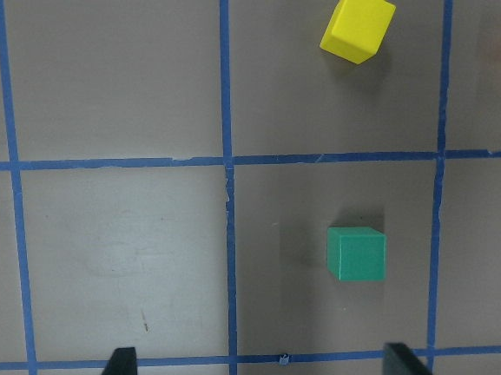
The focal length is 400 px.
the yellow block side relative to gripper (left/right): right
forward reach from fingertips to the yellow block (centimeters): 24.8
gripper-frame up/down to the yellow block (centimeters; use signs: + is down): -21.2
